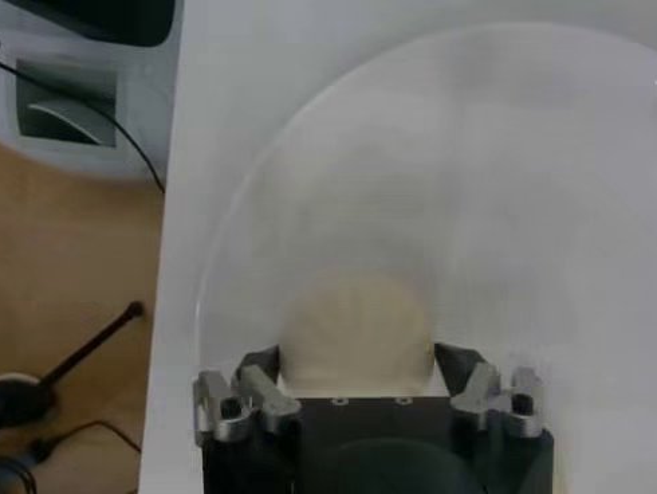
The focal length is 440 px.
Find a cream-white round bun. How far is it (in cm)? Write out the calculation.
Position in the image: (354, 329)
Opposite edges: (280, 337), (430, 334)
Size in the image = √((430 − 280)² + (337 − 334)²) = 150 px
True size ≈ 8.0 cm
Depth = focal length × true size ÷ size in the image = 440 × 8.0 ÷ 150 = 23.5 cm
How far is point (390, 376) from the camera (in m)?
0.23
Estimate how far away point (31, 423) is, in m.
1.01
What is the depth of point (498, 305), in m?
0.23
